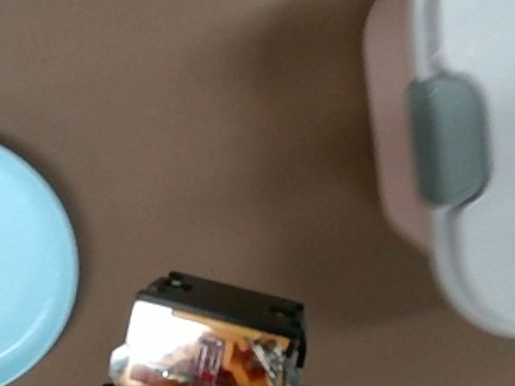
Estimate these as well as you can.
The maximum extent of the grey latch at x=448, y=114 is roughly 65 millimetres.
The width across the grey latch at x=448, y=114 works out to 35 millimetres.
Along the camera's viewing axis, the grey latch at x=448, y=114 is 324 millimetres out.
